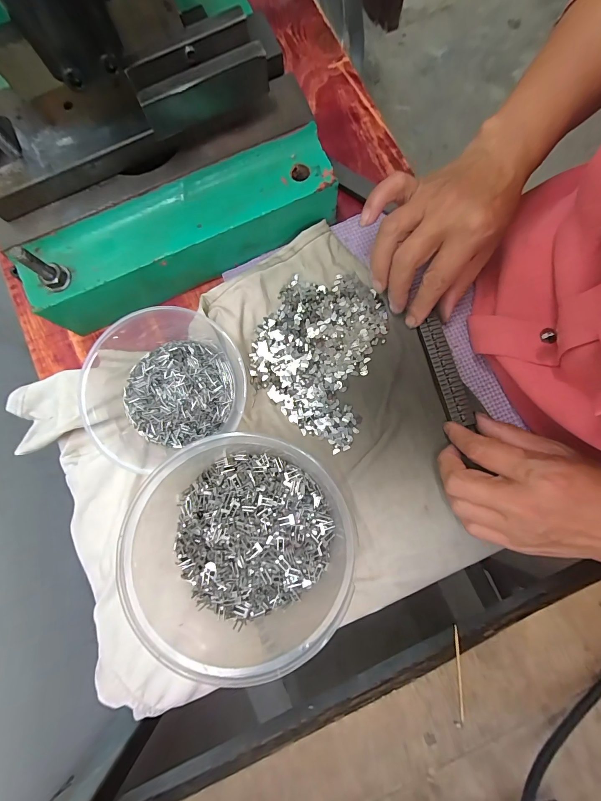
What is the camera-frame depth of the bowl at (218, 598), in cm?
22.4
